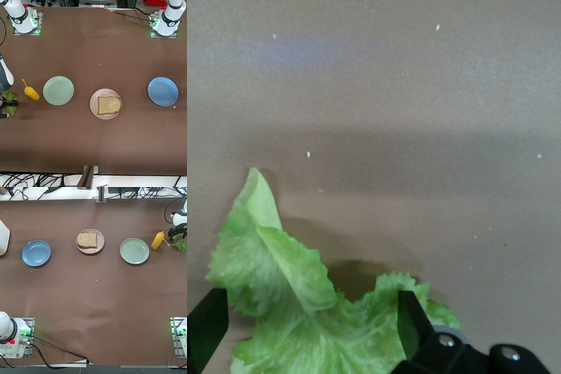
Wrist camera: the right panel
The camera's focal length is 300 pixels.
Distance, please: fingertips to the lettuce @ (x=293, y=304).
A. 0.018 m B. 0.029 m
A.
